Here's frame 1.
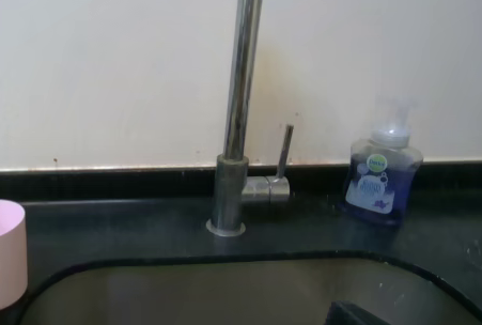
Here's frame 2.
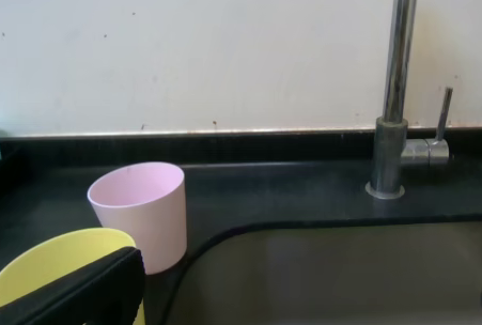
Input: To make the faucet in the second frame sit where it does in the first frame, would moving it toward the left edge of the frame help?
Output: yes
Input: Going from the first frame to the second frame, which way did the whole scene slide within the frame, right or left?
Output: right
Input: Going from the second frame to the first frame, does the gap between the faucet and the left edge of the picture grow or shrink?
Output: shrink
